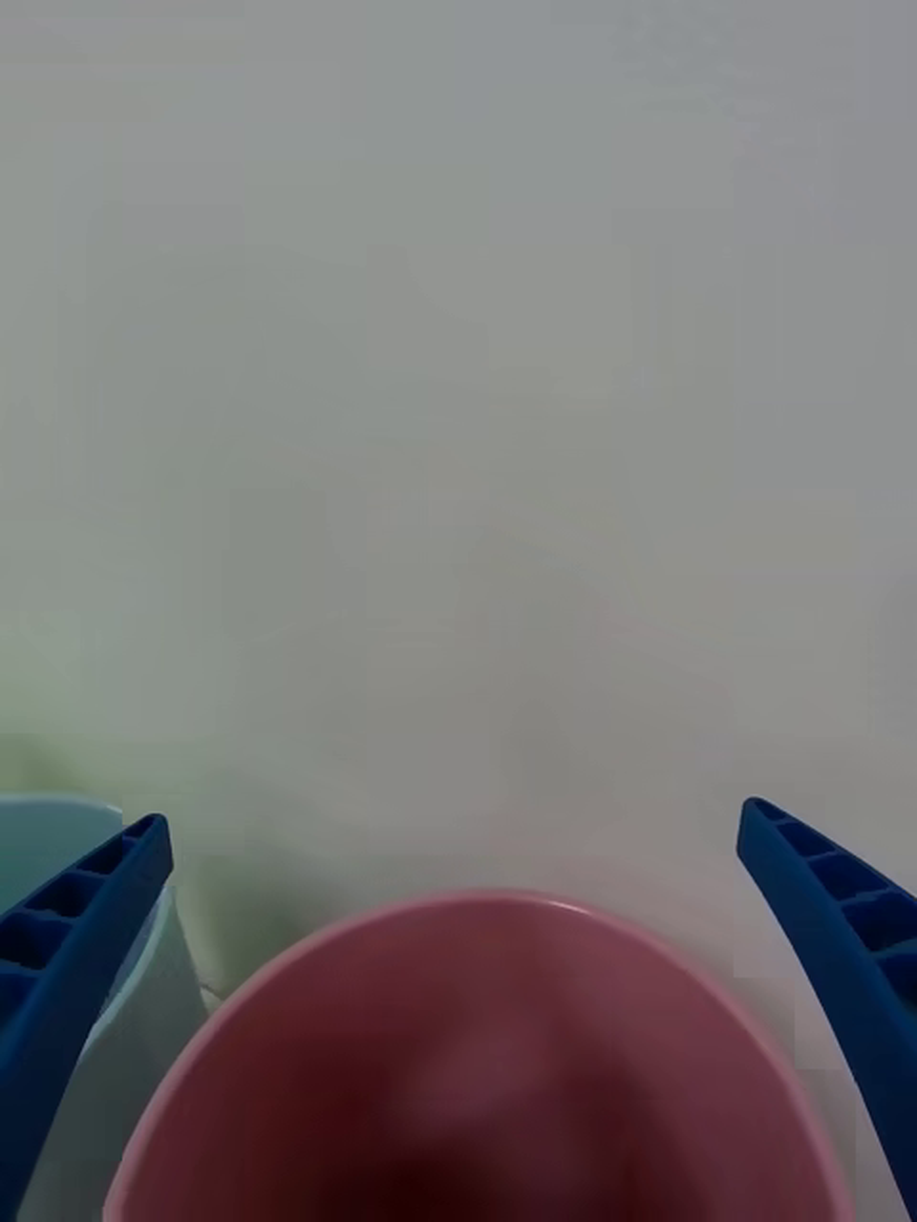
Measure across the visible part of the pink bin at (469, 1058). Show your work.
Real size ≈ 15.7 cm
Opposite edges: (180, 1057), (780, 1057)
Size in the image = 780 - 180 = 600 px
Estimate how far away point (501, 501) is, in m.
0.212
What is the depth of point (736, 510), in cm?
18.5
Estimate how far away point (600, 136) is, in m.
0.169
